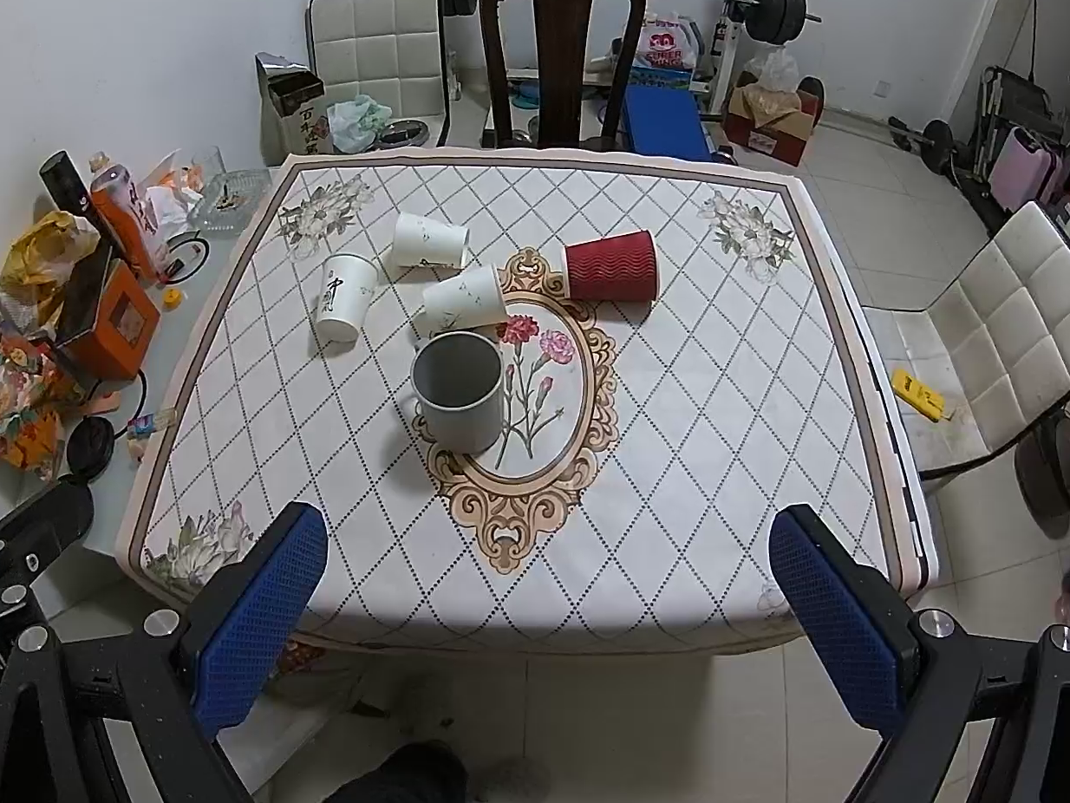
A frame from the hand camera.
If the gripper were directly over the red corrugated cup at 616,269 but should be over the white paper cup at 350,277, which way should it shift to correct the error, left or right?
left

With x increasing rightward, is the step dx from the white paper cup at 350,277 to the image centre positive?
yes

